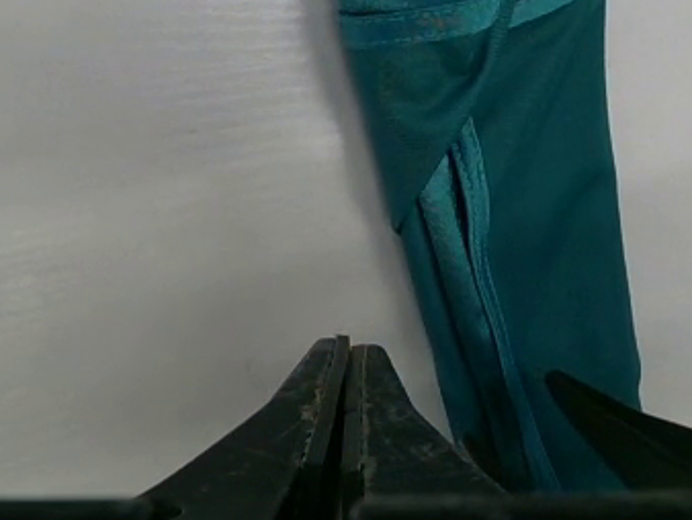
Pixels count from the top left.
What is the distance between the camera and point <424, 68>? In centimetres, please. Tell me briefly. That's 22.4 cm.
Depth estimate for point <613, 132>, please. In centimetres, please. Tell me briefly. Somewhere near 28.0 cm.
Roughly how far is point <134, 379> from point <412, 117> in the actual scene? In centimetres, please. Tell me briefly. ~11.0 cm
